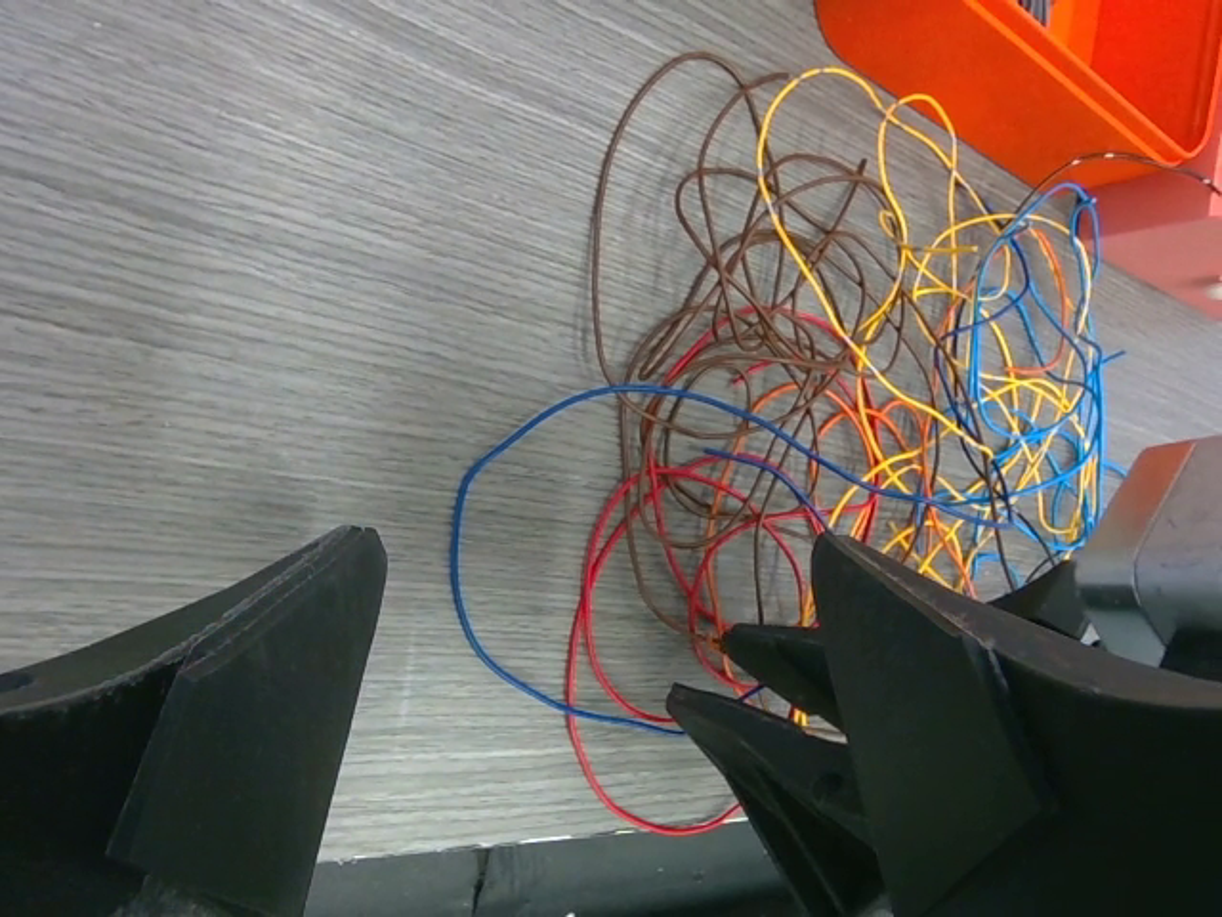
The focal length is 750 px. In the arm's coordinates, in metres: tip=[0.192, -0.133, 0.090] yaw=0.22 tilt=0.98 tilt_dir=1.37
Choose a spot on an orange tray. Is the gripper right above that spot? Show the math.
Orange tray: at (1016, 106)
Where the gripper would land: (455, 521)
Offset right in the image: about 0.217 m
Offset up in the image: about 0.156 m
Image right, in the arm's axes = (cos(yaw), sin(yaw)) = (cos(0.22), sin(0.22)) = (0.976, 0.218)
Image up, in the arm's axes = (-sin(yaw), cos(yaw)) = (-0.218, 0.976)
Move = offset right * image right + offset up * image up = 0.217 * (0.976, 0.218) + 0.156 * (-0.218, 0.976) = (0.178, 0.200) m
Target = tip + move = (0.192, -0.133) + (0.178, 0.200) = (0.370, 0.067) m
Distance to move = sqrt(0.178^2 + 0.200^2) = 0.268 m
Lined up (within 0.02 m)? 0.268 >= 0.02, so no
